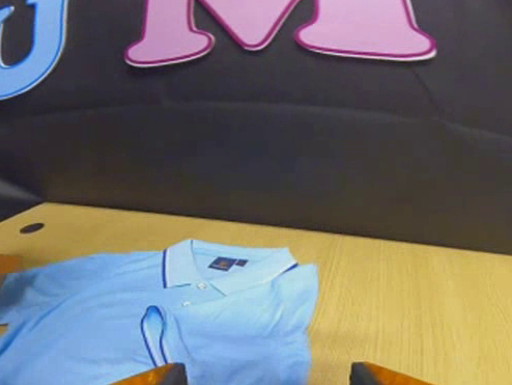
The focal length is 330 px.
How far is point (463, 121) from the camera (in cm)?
33.5
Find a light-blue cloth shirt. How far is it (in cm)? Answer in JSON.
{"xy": [109, 315], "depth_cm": 32.3}
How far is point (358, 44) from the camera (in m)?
0.304
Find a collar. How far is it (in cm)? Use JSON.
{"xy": [269, 260], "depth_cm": 43.2}
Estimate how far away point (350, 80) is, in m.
0.341
